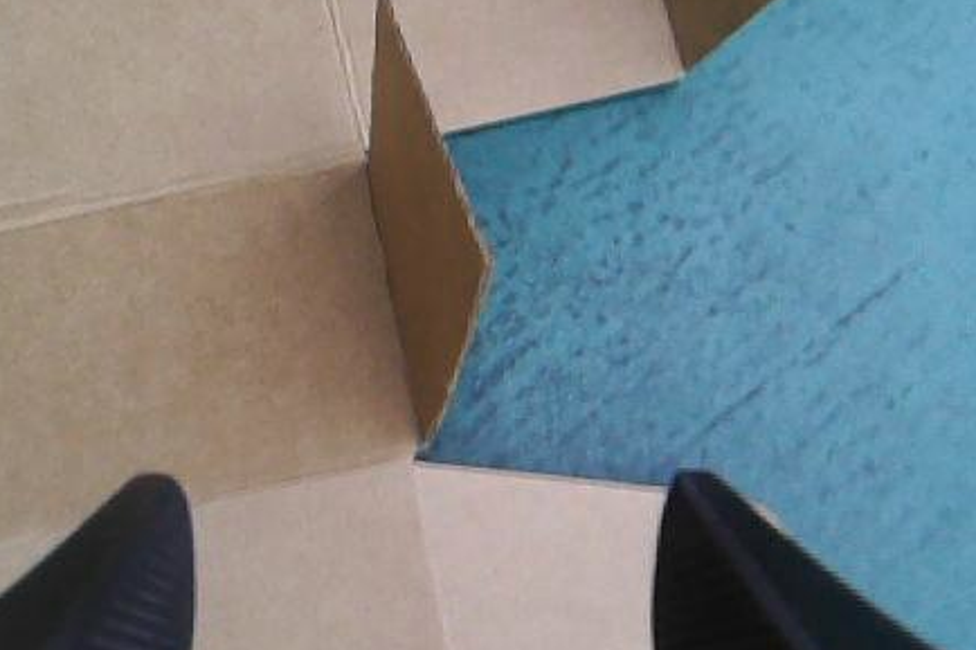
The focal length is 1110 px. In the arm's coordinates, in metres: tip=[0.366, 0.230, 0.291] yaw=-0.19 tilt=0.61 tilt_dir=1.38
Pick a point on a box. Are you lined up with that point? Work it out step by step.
Box: pixel (50, 228)
Where the gripper would land if it went straight down: (400, 548)
Offset right in the picture ≈ -0.111 m
Offset up in the picture ≈ 0.095 m
Picture right, in the arm's axes = (cos(yaw), sin(yaw)) = (cos(-0.19), sin(-0.19)) = (0.982, -0.189)
Picture up, in the arm's axes = (-sin(yaw), cos(yaw)) = (0.189, 0.982)
Move = offset right * picture right + offset up * picture up = -0.111 * (0.982, -0.189) + 0.095 * (0.189, 0.982) = (-0.091, 0.114) m
New position = tip + move = (0.366, 0.230) + (-0.091, 0.114) = (0.275, 0.344) m
Length of the move = sqrt((-0.091)^2 + 0.114^2) = 0.146 m
Lined up (within 0.02 m)? 0.146 >= 0.02, so no
